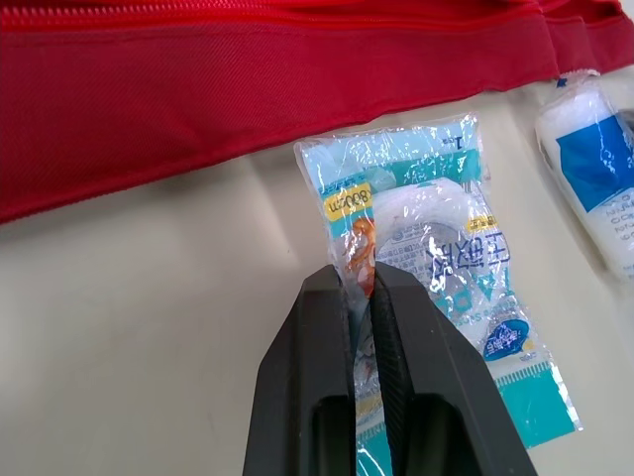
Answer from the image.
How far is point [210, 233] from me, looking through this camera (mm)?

101 millimetres

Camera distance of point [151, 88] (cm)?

8.8 centimetres

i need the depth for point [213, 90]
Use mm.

97 millimetres

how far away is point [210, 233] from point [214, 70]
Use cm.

4.1 centimetres

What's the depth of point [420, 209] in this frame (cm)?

10.6 centimetres

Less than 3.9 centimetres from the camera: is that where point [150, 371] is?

No

